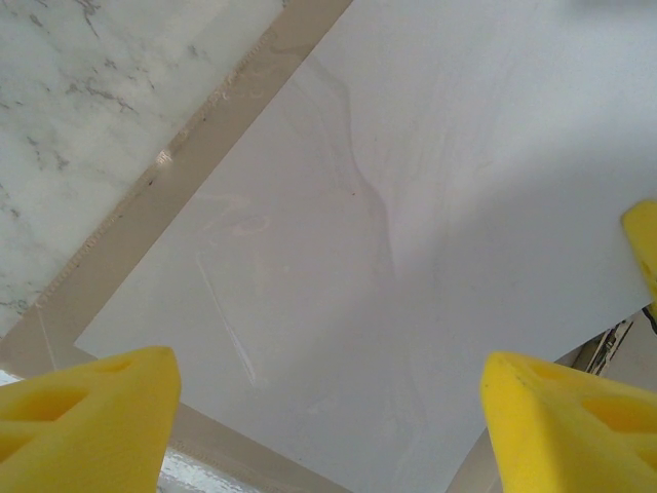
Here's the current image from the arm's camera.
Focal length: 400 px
**Question:** Suppose two copies of the marble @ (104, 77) slid sideways at the same speed in opposite directions. Which way, right or left, is the one that exits the photo last going?
1: right
2: left
**Answer:** 1

**Question:** Which side of the marble do I nudge, left or right, so it ends up closer to the middle of the image?
1: left
2: right
**Answer:** 1

